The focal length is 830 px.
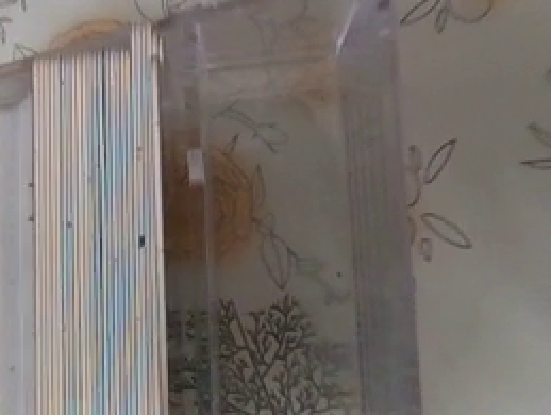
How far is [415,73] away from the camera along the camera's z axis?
7.20 inches

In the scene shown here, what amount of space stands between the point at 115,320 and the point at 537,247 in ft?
0.292

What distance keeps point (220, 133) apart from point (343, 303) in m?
0.048

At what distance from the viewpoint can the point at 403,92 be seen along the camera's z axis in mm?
183

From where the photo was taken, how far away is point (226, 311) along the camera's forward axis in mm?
190

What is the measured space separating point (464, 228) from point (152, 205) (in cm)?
7.7

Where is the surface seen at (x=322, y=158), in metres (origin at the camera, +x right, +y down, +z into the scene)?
(0.010, -0.011, 0.187)

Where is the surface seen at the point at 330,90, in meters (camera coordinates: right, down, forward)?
(0.012, -0.026, 0.188)

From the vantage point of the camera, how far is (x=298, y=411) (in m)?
0.183

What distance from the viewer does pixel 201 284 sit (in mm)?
192

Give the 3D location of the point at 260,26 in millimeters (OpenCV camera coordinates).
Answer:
(-4, -42, 194)

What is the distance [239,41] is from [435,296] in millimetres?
72

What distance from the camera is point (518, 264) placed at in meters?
0.173

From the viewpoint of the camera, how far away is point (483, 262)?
17.5 centimetres

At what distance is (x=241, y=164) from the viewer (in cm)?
19.3

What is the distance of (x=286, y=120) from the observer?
0.625 ft
